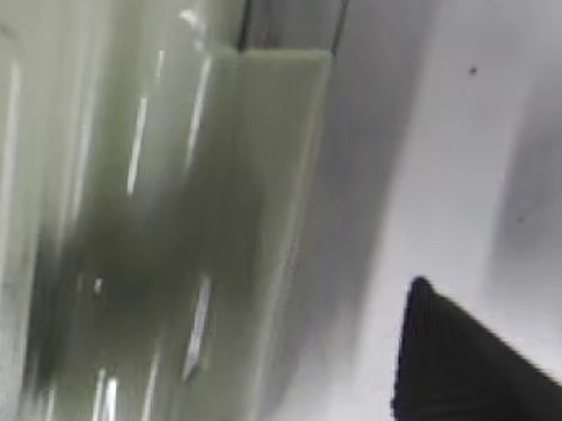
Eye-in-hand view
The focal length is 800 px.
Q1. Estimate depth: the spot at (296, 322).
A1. 188 mm

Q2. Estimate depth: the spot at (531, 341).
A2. 155 mm

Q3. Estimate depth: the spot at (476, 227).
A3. 158 mm

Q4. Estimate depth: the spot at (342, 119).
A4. 170 mm

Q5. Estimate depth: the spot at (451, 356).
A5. 103 mm

